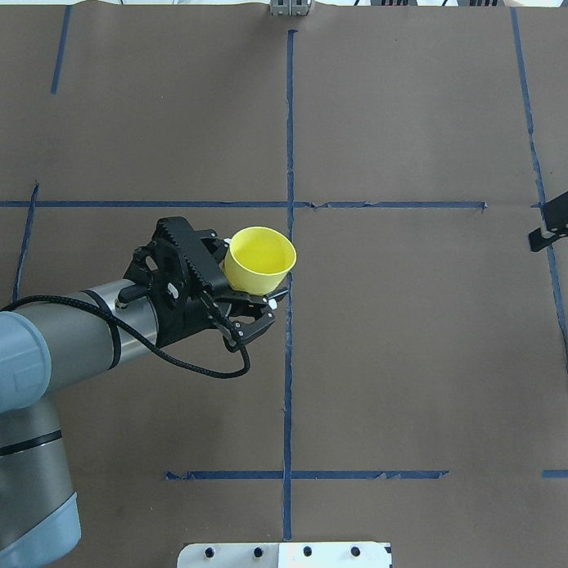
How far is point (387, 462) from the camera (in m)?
0.763
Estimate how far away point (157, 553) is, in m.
0.720
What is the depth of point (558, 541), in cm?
73.1
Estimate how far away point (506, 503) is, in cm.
74.5
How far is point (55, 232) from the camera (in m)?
0.875
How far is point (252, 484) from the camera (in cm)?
75.4
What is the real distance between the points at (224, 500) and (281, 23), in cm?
79.4
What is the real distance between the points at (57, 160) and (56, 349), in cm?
56.7
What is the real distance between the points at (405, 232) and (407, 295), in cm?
10.2
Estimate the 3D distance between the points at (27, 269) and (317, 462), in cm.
51.1
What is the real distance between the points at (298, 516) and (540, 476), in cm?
32.4
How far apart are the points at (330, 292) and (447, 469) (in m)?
0.291
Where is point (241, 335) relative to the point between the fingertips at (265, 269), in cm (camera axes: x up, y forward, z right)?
-6.7, -9.0, -1.8
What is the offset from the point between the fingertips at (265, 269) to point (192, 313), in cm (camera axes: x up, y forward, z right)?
-4.3, -12.1, -6.3
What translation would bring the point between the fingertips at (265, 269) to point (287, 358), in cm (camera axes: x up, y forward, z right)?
-12.5, 13.5, 2.2
